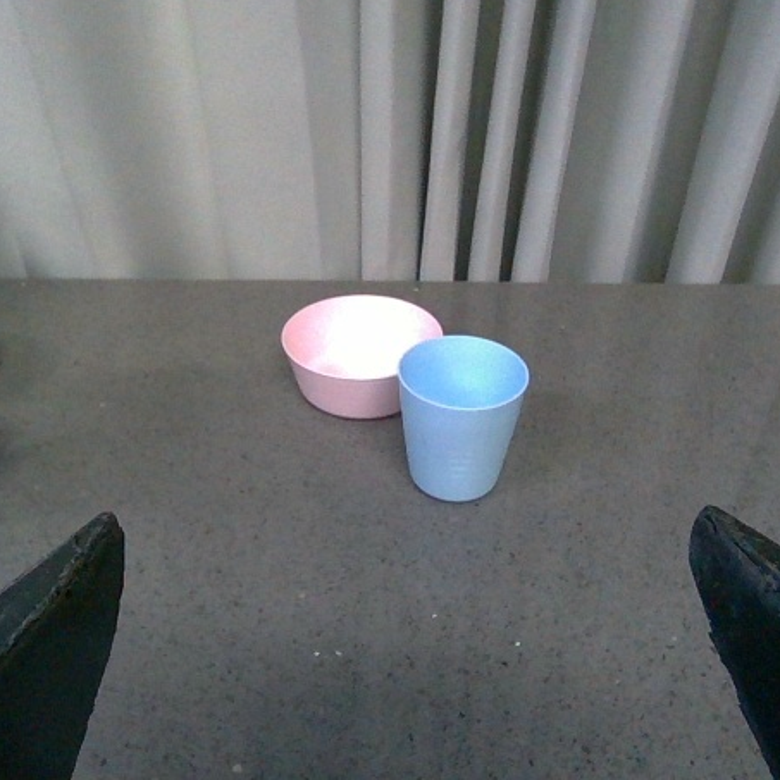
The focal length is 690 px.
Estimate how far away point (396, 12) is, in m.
0.534
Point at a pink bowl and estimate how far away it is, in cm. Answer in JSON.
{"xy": [345, 341], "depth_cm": 56.1}
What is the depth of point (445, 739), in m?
0.304
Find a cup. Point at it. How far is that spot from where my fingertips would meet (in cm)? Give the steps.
Where the fingertips would meet: pixel (402, 528), depth: about 10.0 cm
Cup: pixel (464, 383), depth: about 44.0 cm
Forward = object depth - fingertip depth = 44.0 - 10.0 = 34.0 cm
Right of the fingertips: about 6.6 cm
Down from the fingertips: about -1.7 cm
Straight-line distance = sqrt(forward^2 + right^2 + down^2) = sqrt(34.0^2 + 6.6^2 + (-1.7)^2) = 34.7 cm
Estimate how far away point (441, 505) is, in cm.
42.2
